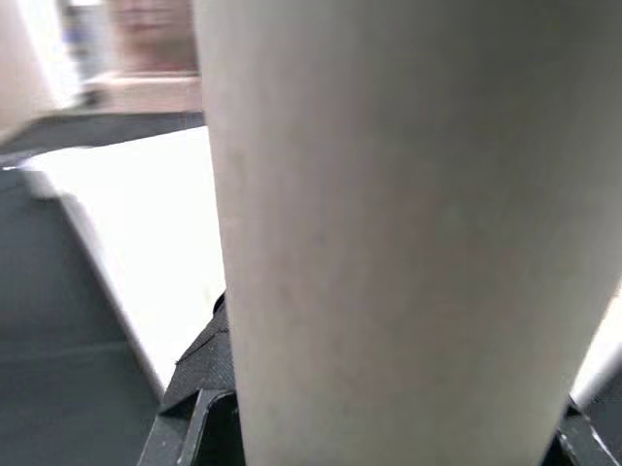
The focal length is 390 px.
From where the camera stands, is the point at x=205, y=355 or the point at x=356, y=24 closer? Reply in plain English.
Between the point at x=356, y=24 and the point at x=205, y=355, the nearer to the camera turns out to be the point at x=356, y=24.
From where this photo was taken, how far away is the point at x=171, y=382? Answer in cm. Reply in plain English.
The point at x=171, y=382 sits 6.7 centimeters from the camera.
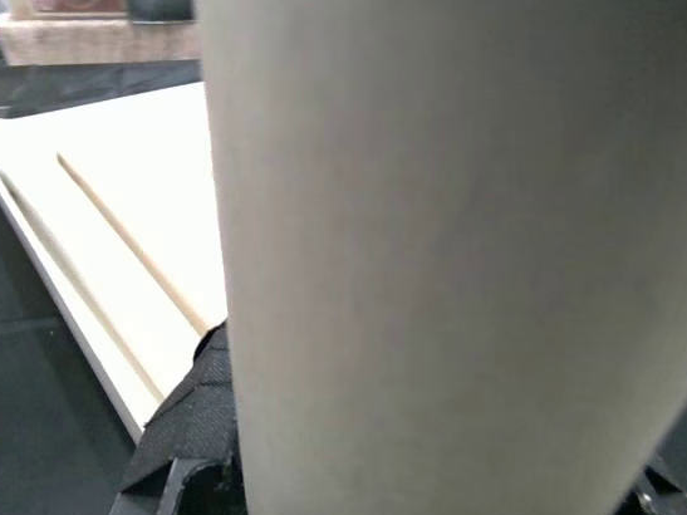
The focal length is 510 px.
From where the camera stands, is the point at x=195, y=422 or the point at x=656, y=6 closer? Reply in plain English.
Between the point at x=656, y=6 and the point at x=195, y=422, the nearer to the camera turns out to be the point at x=656, y=6.
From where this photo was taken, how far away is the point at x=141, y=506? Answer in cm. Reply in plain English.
The point at x=141, y=506 sits 6.0 centimeters from the camera.
